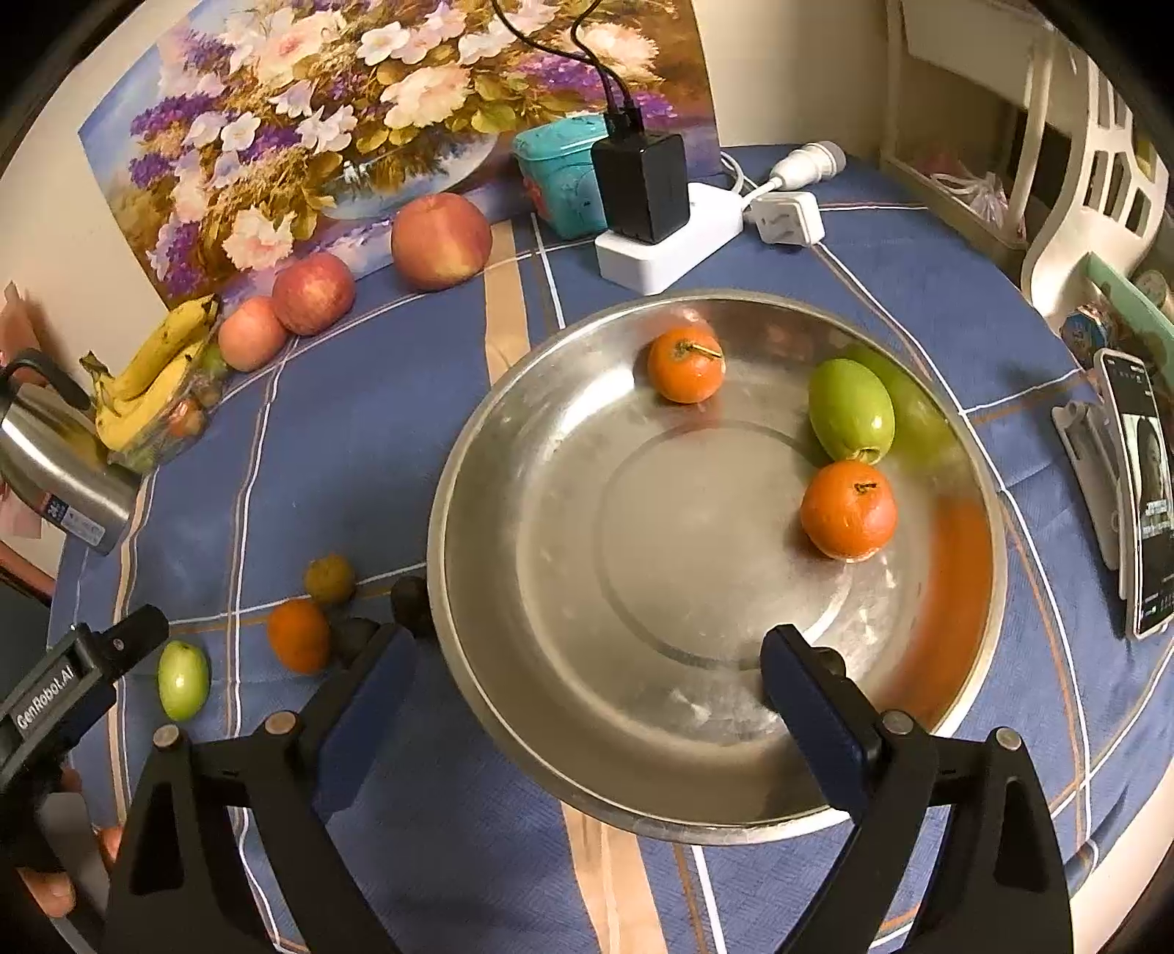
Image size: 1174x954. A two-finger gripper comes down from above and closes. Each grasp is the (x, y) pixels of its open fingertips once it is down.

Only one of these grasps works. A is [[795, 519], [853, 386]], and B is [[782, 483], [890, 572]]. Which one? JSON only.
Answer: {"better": "B", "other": "finger_hits_object"}

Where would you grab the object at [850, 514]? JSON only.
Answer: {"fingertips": [[783, 478], [893, 570]]}

